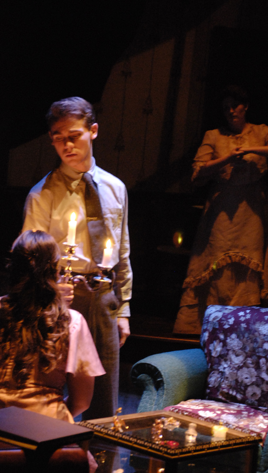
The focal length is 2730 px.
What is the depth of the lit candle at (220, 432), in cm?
964.6
